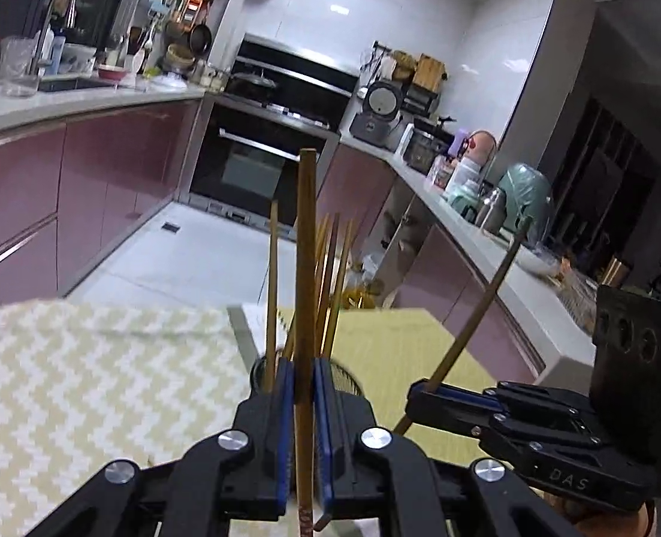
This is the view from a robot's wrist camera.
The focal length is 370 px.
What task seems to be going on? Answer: Sorting or moving chopsticks
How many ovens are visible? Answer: One
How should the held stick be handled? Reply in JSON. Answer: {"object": "thin wooden stick", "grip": "pinch firmly between the jaws", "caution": "keep it upright and avoid bending it"}
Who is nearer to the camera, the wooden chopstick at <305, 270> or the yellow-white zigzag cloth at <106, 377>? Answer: The wooden chopstick
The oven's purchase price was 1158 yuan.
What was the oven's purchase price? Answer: 1158 yuan
